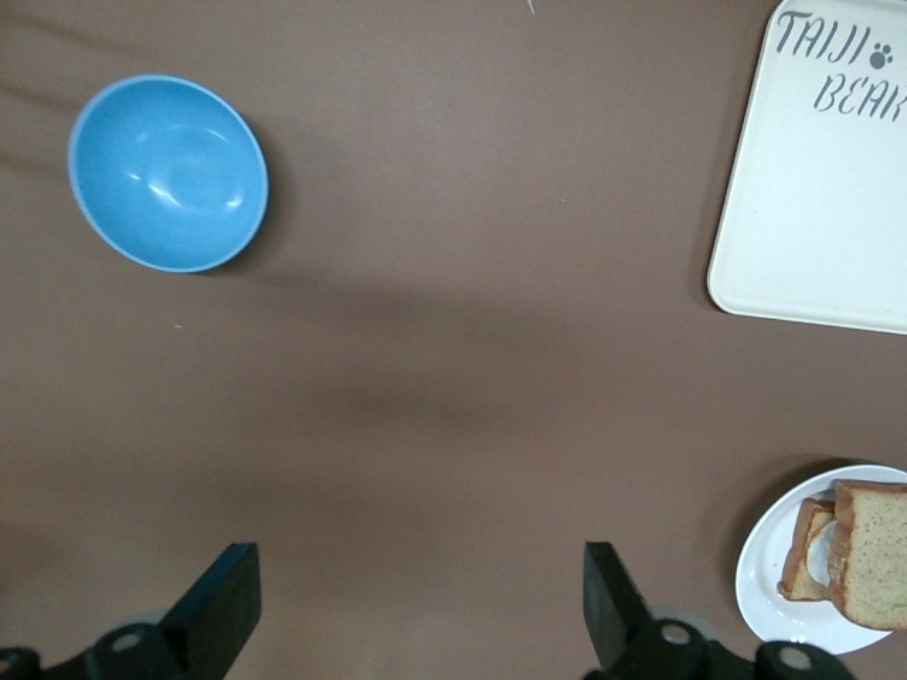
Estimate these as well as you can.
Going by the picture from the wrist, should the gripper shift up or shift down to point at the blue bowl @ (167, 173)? Nudge it up.
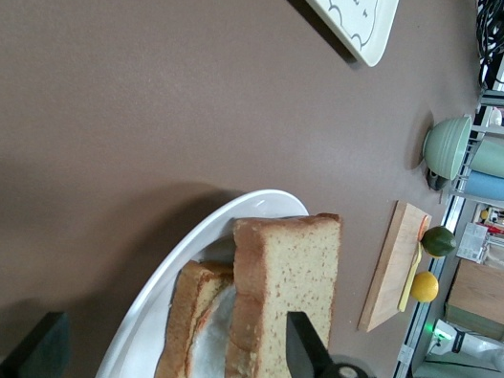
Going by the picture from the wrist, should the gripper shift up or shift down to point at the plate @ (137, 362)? Nudge it down.
